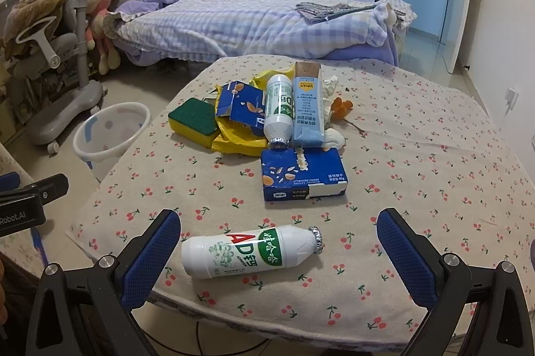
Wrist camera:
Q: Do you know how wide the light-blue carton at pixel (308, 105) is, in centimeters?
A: 3.6
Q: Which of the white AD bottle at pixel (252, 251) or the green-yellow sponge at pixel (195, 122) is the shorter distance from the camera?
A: white AD bottle
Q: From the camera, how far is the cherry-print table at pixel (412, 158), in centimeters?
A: 31.3
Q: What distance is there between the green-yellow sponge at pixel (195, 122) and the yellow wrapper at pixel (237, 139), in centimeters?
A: 7.1
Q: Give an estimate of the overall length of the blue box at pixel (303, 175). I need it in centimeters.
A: 9.2
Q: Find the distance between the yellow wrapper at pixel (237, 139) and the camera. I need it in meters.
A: 0.298
